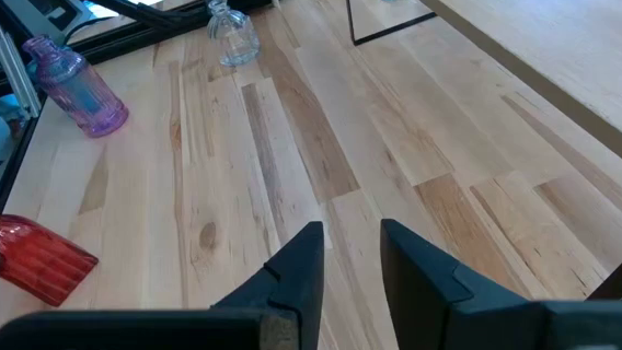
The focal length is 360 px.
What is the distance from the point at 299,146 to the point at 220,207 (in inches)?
4.22

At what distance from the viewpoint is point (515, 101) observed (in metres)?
0.368

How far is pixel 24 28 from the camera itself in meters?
0.575

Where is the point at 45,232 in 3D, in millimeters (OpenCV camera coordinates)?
(-236, 51, 317)

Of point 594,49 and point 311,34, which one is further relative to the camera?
point 311,34

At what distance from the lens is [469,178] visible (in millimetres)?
321

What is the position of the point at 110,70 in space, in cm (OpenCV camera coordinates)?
(-34.1, -17.8, 60.5)

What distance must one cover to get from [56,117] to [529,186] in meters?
0.636

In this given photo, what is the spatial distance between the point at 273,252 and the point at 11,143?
47.0 centimetres

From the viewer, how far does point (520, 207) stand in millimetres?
293

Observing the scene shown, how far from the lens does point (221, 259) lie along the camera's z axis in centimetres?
32.5

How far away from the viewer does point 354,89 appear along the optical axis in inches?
17.20

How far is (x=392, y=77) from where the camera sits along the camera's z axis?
436 mm

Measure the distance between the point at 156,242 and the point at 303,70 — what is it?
11.27 inches

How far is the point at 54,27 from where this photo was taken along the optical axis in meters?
0.629

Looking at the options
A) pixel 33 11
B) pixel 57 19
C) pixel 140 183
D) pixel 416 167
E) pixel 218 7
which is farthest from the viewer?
pixel 57 19

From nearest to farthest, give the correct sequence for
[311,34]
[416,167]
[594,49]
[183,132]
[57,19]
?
[594,49] < [416,167] < [183,132] < [311,34] < [57,19]

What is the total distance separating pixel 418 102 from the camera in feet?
1.307

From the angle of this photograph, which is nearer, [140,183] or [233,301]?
[233,301]

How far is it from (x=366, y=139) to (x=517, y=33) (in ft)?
0.623

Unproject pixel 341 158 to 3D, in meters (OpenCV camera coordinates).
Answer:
(0.032, -0.018, 0.370)

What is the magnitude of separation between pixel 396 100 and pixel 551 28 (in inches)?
8.25

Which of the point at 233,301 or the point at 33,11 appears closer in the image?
the point at 233,301
